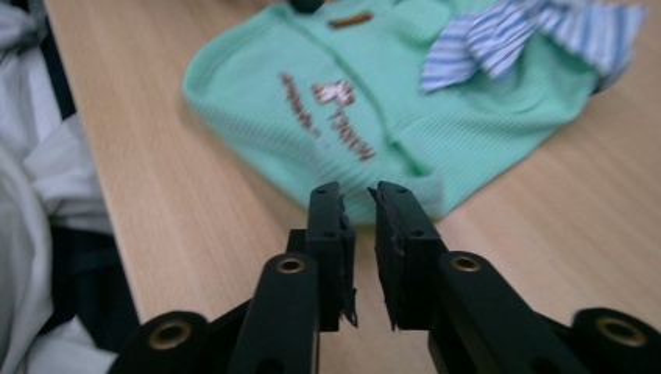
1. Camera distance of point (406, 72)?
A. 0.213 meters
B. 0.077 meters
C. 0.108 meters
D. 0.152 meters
A
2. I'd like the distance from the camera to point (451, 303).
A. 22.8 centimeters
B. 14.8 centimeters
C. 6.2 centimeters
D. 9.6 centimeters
C
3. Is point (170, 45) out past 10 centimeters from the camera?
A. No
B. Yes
B
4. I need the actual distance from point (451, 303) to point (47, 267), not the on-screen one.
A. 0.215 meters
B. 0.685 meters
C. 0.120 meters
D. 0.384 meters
A
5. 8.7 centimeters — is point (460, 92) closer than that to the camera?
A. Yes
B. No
B
